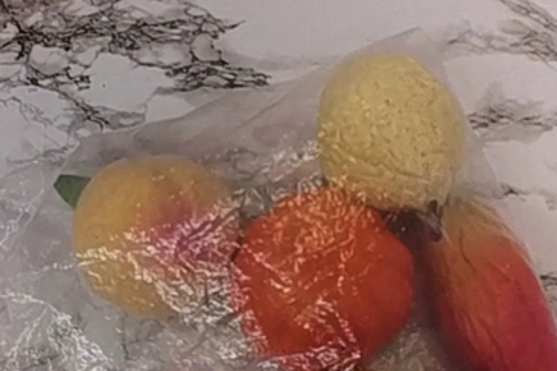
With the photo rotated by two full turns, is the yellow fruit seen at <155, 219> to the left or right of the orange toy fruit seen at <321, 272>?
A: left
B: right

A

If I'm facing the camera, should I look to my left or right of the orange toy fruit seen at <321, 272> to find the yellow fruit seen at <155, 219>?
A: right
B: left

A

